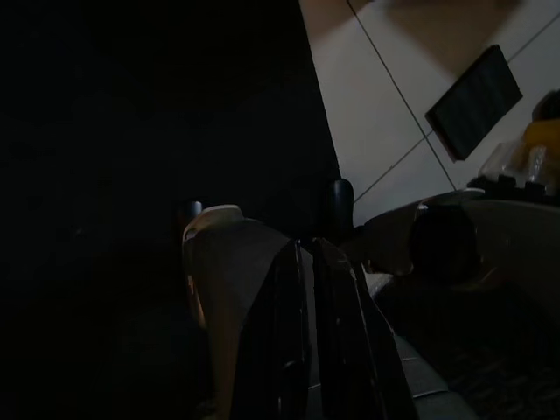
Compute the depth of the spot at pixel [342, 161] in camera coordinates. In meters, please.
0.685 m
Compute the depth of the spot at pixel [474, 125] in camera coordinates. In meters, please.
0.775 m
Compute the depth of the spot at pixel [376, 132] in camera coordinates. In meters, please.
0.703 m
Compute the depth of the spot at pixel [241, 162] in camera coordinates. In meters, please.
0.613 m
Compute the depth of the spot at pixel [327, 73] in camera coordinates. In meters, please.
0.649 m
